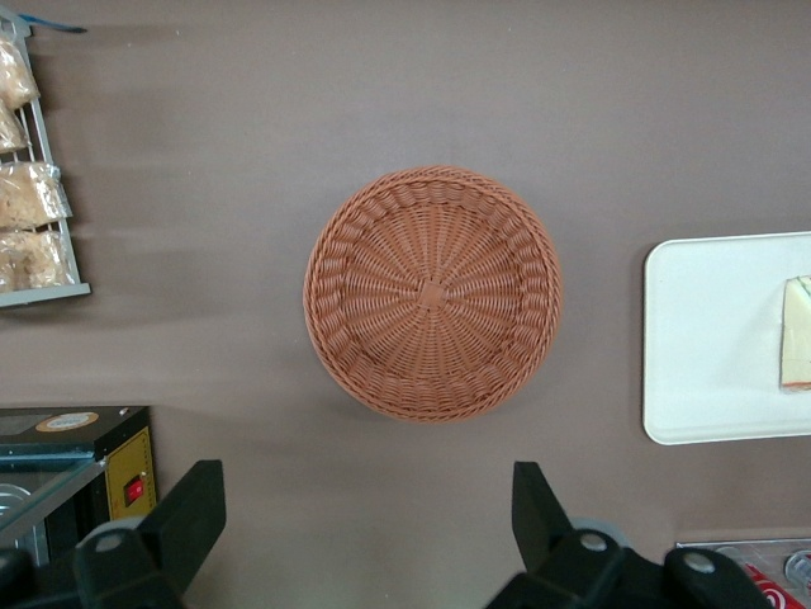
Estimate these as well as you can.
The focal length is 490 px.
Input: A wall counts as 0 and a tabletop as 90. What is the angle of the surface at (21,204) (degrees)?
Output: 84
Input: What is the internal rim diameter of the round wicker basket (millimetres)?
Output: 276
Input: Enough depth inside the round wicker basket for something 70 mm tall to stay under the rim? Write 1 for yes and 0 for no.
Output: 0
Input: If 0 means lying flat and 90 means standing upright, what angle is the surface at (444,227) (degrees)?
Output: 3
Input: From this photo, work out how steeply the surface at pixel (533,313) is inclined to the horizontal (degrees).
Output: 55
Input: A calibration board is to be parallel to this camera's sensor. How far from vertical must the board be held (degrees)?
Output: 83
